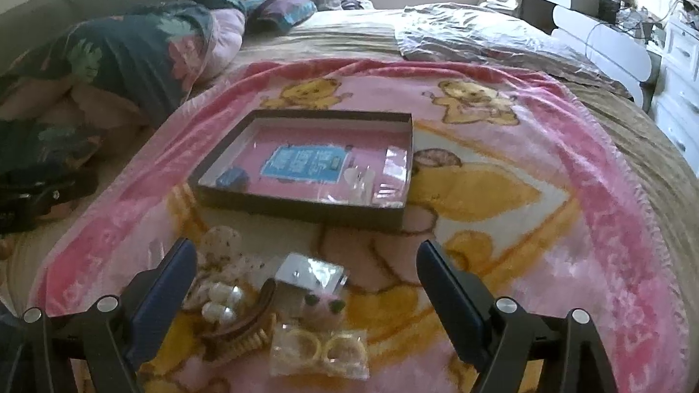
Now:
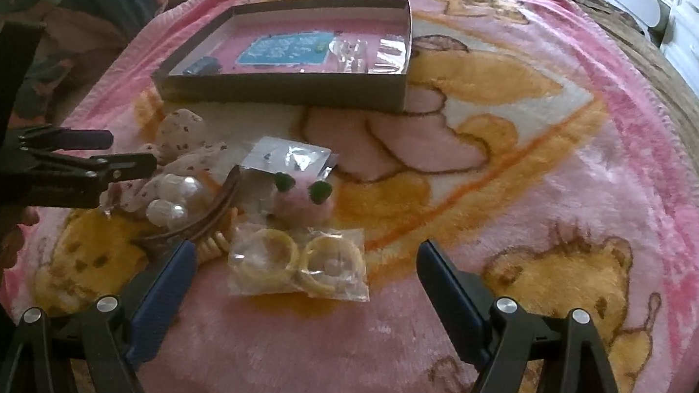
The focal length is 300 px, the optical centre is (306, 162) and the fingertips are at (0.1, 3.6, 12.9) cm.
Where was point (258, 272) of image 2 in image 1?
[292, 360]
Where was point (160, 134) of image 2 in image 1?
[203, 244]
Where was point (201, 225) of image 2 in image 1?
[248, 326]
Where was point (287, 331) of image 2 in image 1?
out of view
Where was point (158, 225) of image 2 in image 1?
[211, 321]
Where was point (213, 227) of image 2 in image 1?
[257, 326]
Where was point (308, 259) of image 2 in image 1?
[328, 351]
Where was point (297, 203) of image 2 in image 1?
[321, 314]
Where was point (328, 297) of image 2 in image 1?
[341, 376]
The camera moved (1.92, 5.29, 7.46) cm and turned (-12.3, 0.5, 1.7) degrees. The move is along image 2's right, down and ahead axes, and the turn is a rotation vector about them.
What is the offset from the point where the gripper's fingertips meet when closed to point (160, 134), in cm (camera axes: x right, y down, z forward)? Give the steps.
Same point in image 1: (203, 244)
Lens distortion: too large to triangulate
Estimated depth ≈ 25.7 cm
Right of the camera ≈ -13.7 cm
Down from the camera ≈ -2.6 cm
Offset = (right, down, depth) − fingertips = (-13.7, -2.6, 25.7) − (0.1, 3.6, 12.9) = (-13.8, -6.2, 12.8) cm
Between the fingers? no
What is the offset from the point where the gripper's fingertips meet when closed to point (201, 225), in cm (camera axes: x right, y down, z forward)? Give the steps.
Same point in image 1: (248, 326)
Lens distortion: large, but it has little effect on this depth
Corrected for the turn = (248, 326) rotated by (12.3, -0.5, -1.7) degrees = (254, 252)
Disparity in x = 254 − 201 = 53 px
Pixels from centre = 254 − 306 = -52 px
Depth = (focal length × move right − pixels from centre × move ahead) / disparity = (300 × 1.92 − (-52) × 7.46) / 53 = (576 − (-387.92)) / 53 = 963.92 / 53 = 18.2 cm
Right of the camera ≈ -6.8 cm
Down from the camera ≈ 4.1 cm
Offset = (right, down, depth) − fingertips = (-6.8, 4.1, 18.2) − (0.1, 3.6, 12.9) = (-6.9, 0.5, 5.3) cm
Between the fingers? no
